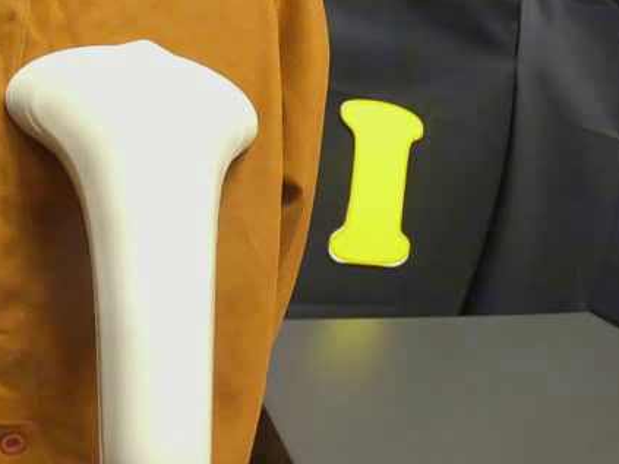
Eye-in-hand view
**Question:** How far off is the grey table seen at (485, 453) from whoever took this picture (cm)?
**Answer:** Its depth is about 24.4 centimetres.

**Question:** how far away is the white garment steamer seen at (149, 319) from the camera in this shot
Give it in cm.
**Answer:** Close to 11.6 centimetres.

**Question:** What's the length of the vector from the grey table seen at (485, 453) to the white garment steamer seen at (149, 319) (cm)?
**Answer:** Somewhere around 23.1 centimetres.

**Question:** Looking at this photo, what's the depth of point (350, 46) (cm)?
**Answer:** That's 74.5 centimetres.

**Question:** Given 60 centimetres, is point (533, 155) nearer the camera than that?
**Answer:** No

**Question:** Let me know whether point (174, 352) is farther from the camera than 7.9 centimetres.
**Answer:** Yes

